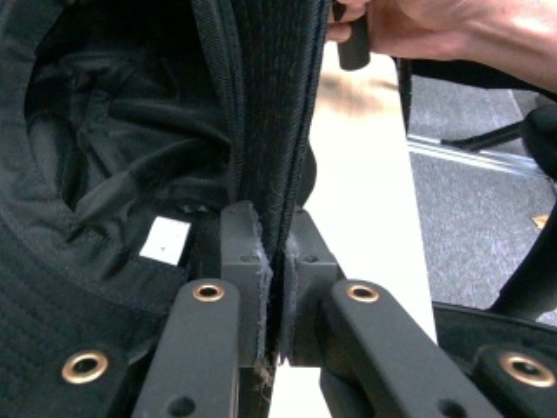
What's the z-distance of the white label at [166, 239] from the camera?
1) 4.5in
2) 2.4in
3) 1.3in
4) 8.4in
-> 4
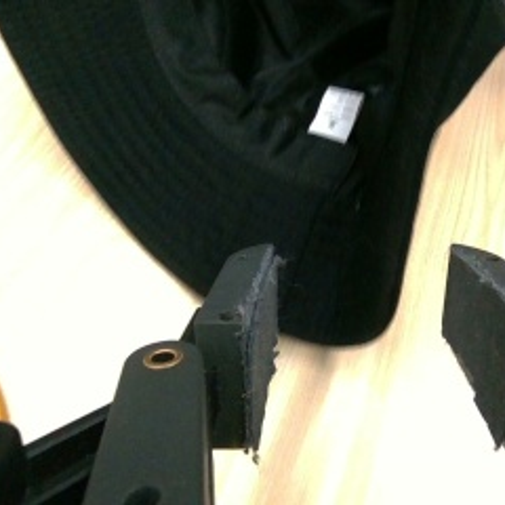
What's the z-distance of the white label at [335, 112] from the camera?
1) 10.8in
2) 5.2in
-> 1
